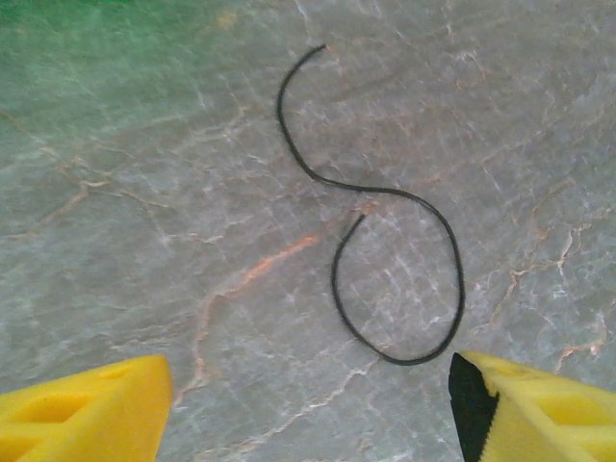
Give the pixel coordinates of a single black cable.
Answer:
[373, 190]

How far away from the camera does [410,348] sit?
23.7cm

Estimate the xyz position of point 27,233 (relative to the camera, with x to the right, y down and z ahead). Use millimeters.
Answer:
(-143, 1, 195)

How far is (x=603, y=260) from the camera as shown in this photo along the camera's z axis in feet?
1.003

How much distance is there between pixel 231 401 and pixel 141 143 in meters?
0.156

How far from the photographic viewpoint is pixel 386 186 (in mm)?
266

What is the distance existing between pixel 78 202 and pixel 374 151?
0.191m

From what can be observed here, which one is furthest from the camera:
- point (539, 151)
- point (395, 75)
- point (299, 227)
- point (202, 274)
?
point (539, 151)

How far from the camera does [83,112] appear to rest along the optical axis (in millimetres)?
220

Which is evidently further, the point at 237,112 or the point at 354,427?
the point at 237,112

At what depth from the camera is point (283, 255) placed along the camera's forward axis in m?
0.231

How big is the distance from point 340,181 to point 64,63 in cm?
18.4

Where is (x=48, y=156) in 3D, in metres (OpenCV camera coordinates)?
(-0.141, -0.042, 0.208)

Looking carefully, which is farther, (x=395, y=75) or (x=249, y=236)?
(x=395, y=75)

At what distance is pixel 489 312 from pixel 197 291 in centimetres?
19.6

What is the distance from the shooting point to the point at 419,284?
0.826 feet

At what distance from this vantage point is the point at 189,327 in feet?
0.671

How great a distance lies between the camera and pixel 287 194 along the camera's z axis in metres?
0.243
